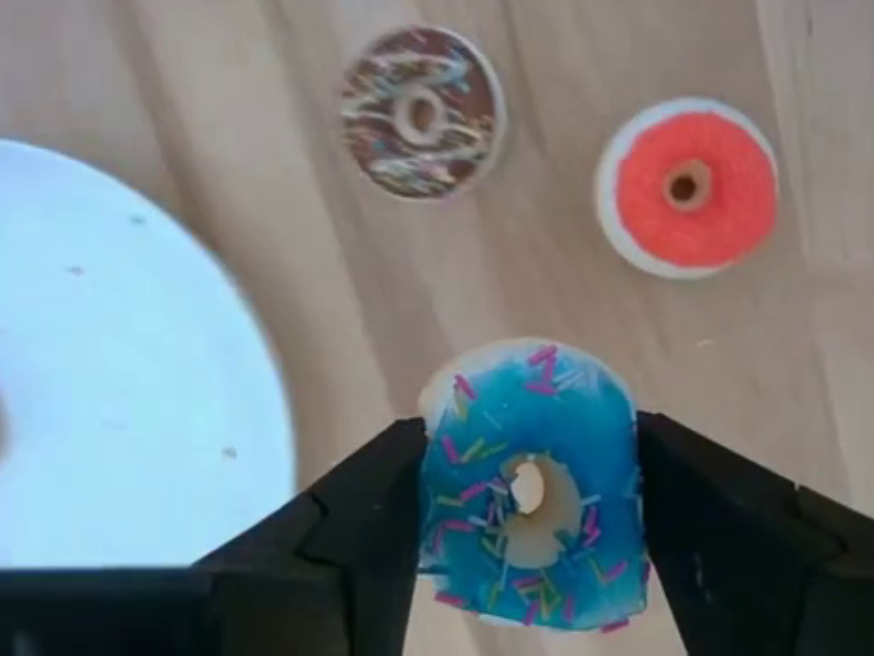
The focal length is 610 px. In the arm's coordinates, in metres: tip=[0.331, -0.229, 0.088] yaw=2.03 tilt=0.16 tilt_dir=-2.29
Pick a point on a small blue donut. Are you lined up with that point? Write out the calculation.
Small blue donut: pixel (527, 403)
Spot straight below the gripper: (523, 430)
Error right in the image ≈ 0.000 m
Error up in the image ≈ 0.010 m
Image right, in the arm's axes = (cos(yaw), sin(yaw)) = (cos(2.03), sin(2.03)) = (-0.443, 0.896)
Image up, in the arm's axes = (-sin(yaw), cos(yaw)) = (-0.896, -0.443)
Move = error right × image right + error up × image up = 0.000 × (-0.443, 0.896) + 0.010 × (-0.896, -0.443) = (-0.009, -0.004) m
Target = tip + move = (0.331, -0.229) + (-0.009, -0.004) = (0.322, -0.233) m
Length of the move = √((-0.009)² + (-0.004)²) = 0.010 m
Lined up (within 0.02 m)? 0.010 < 0.02, so yes
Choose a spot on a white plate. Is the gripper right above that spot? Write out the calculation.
White plate: pixel (38, 281)
Spot straight below the gripper: (523, 430)
Error right in the image ≈ -0.166 m
Error up in the image ≈ 0.014 m
Image right, in the arm's axes = (cos(yaw), sin(yaw)) = (cos(2.03), sin(2.03)) = (-0.443, 0.896)
Image up, in the arm's axes = (-sin(yaw), cos(yaw)) = (-0.896, -0.443)
Move = error right × image right + error up × image up = -0.166 × (-0.443, 0.896) + 0.014 × (-0.896, -0.443) = (0.061, -0.155) m
Target = tip + move = (0.331, -0.229) + (0.061, -0.155) = (0.392, -0.384) m
Length of the move = √(0.061² + (-0.155)²) = 0.167 m
Lined up (within 0.02 m)? 0.167 ≥ 0.02, so no
